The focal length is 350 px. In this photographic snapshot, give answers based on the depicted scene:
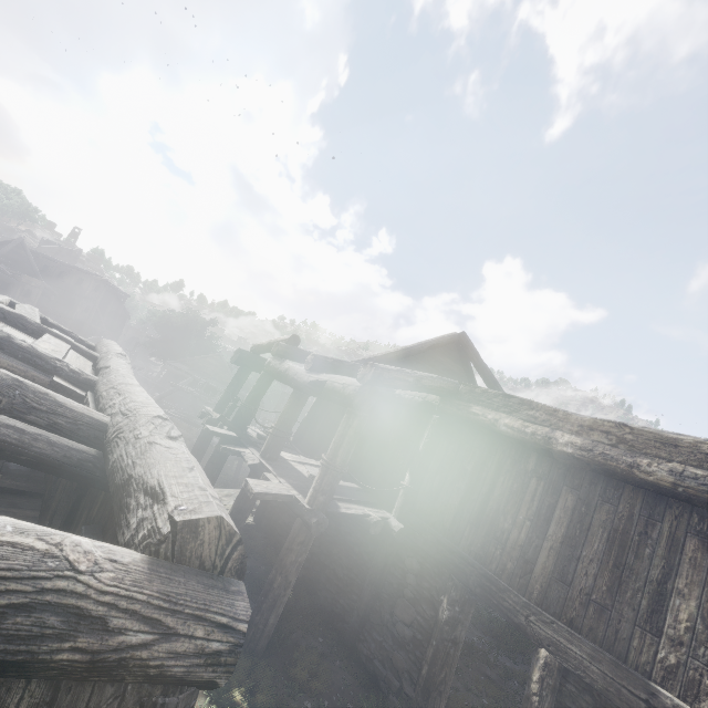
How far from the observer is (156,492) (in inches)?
73.9

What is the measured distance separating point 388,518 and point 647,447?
14.7 feet

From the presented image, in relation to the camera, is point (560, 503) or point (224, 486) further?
point (224, 486)

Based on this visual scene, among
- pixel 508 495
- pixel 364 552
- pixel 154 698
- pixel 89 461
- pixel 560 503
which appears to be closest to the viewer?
pixel 154 698

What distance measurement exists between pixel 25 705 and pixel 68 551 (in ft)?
1.60

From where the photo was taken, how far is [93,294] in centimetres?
4322

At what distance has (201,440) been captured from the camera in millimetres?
11594

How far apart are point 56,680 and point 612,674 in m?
5.64

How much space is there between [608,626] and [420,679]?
9.86 feet

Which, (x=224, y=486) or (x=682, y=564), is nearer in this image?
(x=682, y=564)

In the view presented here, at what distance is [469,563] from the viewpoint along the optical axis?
5844 millimetres

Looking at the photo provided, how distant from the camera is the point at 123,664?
1.33m

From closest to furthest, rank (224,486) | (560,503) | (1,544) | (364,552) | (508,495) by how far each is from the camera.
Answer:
(1,544), (560,503), (508,495), (364,552), (224,486)

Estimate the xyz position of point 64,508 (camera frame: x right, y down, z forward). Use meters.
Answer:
(-3.55, 1.90, 4.35)

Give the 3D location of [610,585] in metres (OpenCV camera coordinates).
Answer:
(3.29, 2.98, 4.55)

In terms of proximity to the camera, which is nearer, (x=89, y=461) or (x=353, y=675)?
(x=89, y=461)

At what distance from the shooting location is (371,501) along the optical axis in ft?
24.5

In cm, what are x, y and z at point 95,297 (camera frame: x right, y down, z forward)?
(-3188, -703, 4369)

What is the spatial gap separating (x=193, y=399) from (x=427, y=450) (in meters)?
28.7

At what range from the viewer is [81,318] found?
42531 millimetres

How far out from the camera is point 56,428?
113 inches

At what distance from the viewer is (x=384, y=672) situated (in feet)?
19.9

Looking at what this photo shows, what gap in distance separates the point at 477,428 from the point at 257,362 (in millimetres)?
7695
